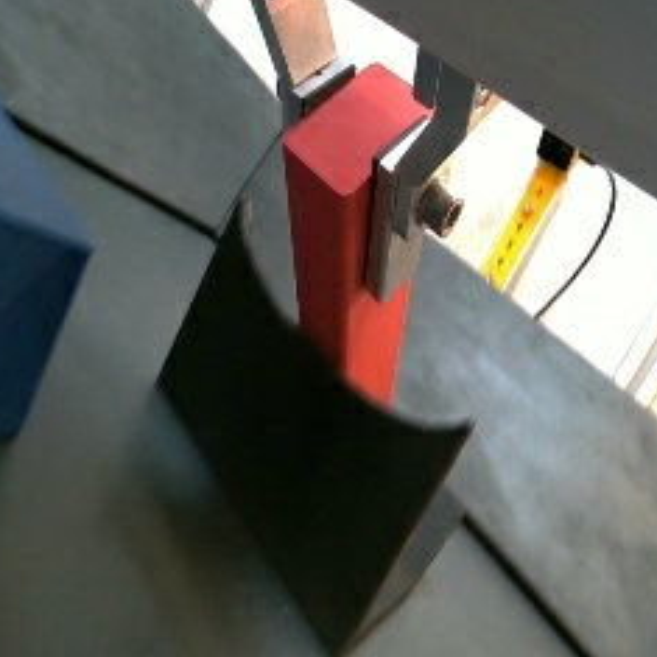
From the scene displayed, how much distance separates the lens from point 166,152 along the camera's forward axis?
45.8 cm

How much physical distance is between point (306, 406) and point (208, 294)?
0.063 meters

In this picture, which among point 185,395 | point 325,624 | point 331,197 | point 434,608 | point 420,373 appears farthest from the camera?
point 420,373

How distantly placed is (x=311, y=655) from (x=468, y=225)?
0.548 m

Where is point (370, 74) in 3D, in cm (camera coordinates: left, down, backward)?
(-1.3, -5.8, -13.3)

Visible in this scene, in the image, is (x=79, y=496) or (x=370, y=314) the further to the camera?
(x=370, y=314)

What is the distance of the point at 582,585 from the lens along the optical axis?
316 mm

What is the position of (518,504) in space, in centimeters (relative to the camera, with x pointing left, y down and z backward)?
(-15.1, 10.5, -34.7)

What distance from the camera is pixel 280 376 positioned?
0.552 feet

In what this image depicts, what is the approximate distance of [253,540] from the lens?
0.162 m

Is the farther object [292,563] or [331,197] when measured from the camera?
[292,563]

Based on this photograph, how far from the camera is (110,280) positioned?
0.808 feet

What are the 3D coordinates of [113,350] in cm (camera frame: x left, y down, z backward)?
(9.6, 0.8, -19.4)

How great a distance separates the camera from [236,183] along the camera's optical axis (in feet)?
1.823

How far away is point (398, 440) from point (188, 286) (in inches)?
9.30

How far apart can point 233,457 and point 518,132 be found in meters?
0.564

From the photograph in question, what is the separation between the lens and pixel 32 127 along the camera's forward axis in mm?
342

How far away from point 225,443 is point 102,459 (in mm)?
49

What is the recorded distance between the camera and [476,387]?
40.6cm

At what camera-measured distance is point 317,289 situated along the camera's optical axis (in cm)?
14.2

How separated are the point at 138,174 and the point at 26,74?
10.8 cm

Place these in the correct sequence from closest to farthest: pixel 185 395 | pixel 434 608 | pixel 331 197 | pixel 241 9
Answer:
pixel 331 197
pixel 185 395
pixel 434 608
pixel 241 9

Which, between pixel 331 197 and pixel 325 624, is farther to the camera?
pixel 325 624
